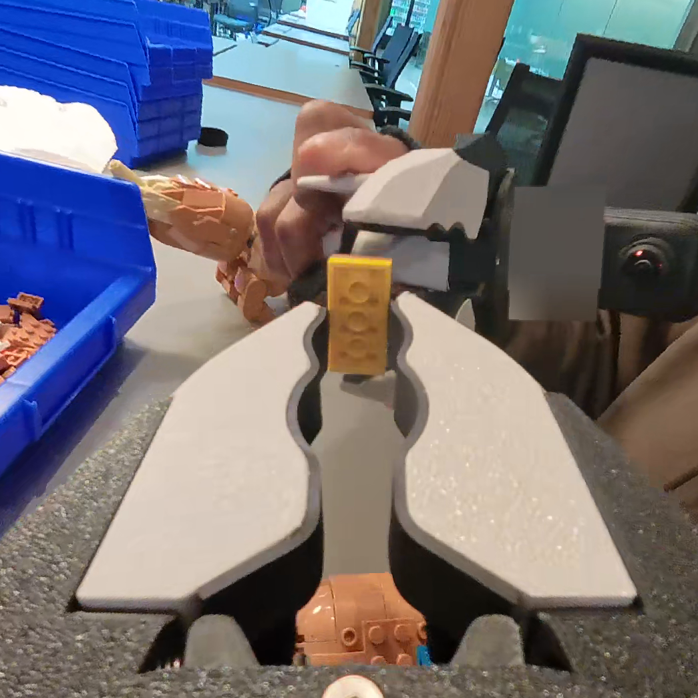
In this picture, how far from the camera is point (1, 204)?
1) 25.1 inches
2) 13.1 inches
2) 13.1 inches
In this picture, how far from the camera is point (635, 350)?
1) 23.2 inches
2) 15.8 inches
2) 15.8 inches
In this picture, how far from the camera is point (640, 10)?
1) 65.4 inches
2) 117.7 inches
2) 117.7 inches
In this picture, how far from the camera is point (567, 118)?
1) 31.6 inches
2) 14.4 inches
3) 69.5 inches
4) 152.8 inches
1) 31.6 inches
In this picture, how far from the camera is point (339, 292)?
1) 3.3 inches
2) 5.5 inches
2) 5.5 inches
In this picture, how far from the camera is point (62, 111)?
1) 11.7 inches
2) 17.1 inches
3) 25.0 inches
3) 25.0 inches
